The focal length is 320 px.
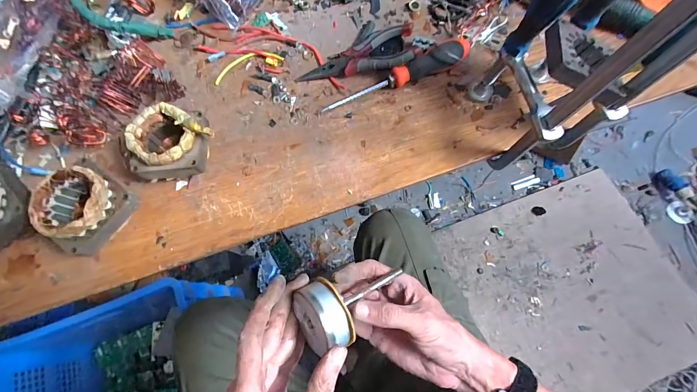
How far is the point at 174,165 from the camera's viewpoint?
0.343m

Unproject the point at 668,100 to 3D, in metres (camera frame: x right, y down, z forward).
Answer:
(1.224, -0.364, 1.220)

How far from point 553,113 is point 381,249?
0.317 m

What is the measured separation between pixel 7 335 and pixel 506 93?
1068 mm

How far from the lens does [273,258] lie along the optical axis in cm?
103.6

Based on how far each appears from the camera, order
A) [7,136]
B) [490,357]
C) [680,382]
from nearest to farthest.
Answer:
[490,357]
[7,136]
[680,382]

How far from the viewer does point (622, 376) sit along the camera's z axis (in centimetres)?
89.7

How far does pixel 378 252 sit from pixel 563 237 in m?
0.829

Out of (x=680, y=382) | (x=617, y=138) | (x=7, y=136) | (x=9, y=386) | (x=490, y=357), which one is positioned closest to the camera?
(x=490, y=357)

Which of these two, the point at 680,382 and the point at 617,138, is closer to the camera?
the point at 680,382

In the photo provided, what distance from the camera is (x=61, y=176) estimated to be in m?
0.330

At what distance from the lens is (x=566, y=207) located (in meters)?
1.079

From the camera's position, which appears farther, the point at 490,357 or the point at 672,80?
the point at 672,80

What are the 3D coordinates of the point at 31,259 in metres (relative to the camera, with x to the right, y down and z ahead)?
(-0.355, 0.072, 0.357)

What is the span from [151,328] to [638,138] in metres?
1.786

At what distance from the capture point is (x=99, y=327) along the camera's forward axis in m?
0.881

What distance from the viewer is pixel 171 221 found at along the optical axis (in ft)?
1.208

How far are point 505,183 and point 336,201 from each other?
0.968m

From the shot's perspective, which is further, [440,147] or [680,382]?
[680,382]

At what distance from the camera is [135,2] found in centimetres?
44.5

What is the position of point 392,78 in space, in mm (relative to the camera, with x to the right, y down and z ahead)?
(54, -144, 392)

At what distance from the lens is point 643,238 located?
104.4 centimetres

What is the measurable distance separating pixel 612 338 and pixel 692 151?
80.7cm
